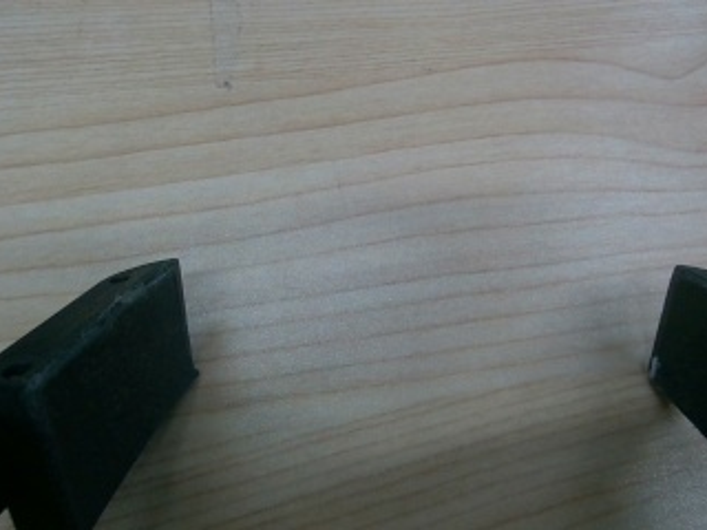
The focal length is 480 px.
Point (34, 36) is how far from the camera, in m? -> Depth: 0.141 m.
what is distance of point (336, 71) to the camera
Give it in m. -> I'd say 0.133 m.
How far is point (336, 71) located from point (593, 484), in m? -> About 0.117 m.
How far back from the lens is point (32, 25), in m? -> It's about 0.143 m away.
